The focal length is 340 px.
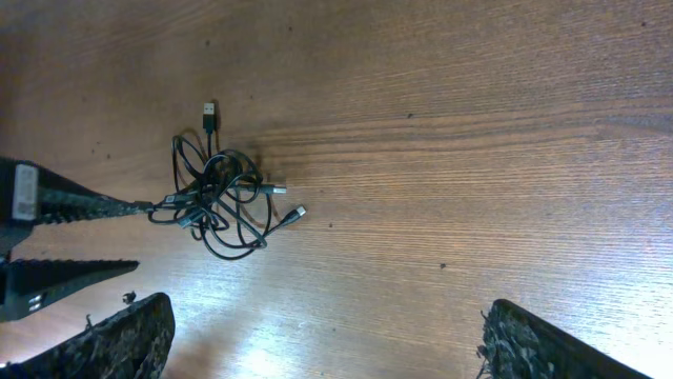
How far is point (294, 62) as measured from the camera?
0.339 meters

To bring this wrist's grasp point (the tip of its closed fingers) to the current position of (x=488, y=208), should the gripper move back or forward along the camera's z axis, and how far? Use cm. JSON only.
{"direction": "forward", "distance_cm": 18.4}

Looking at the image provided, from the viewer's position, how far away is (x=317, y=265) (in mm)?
359

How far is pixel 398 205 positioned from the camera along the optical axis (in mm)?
312

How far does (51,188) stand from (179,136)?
19.9 centimetres

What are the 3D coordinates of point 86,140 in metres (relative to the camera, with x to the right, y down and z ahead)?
(-0.372, -0.072, 0.510)

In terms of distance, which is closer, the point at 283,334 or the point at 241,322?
the point at 283,334

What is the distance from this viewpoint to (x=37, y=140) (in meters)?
0.571

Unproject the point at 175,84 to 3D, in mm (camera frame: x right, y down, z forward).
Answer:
(-193, -127, 415)

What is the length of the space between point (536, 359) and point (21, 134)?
79.4 cm

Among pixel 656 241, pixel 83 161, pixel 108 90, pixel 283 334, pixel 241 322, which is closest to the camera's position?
pixel 656 241

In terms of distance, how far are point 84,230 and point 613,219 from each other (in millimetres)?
673

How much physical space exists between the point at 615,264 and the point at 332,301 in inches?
9.53

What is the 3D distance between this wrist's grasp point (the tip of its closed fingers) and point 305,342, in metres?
0.317

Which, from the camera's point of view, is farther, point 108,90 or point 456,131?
point 108,90

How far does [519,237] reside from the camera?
27.2 cm

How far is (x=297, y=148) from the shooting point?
0.351 meters

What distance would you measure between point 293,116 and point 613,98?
0.855 ft

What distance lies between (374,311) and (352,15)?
0.280 m

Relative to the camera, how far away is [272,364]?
40.5 centimetres

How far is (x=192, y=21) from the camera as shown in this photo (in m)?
0.389

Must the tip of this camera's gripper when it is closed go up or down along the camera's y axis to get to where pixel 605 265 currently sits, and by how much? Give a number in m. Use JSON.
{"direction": "down", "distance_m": 0.022}

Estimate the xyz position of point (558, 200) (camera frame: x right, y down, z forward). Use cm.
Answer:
(17.1, 0.9, 25.7)

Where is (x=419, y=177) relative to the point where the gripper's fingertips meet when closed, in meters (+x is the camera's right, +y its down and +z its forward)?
(0.075, -0.045, 0.206)

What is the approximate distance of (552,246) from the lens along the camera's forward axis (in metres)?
0.263

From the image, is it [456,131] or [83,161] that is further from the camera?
[83,161]

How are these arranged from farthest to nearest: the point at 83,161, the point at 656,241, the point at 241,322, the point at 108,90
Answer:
the point at 83,161 → the point at 108,90 → the point at 241,322 → the point at 656,241
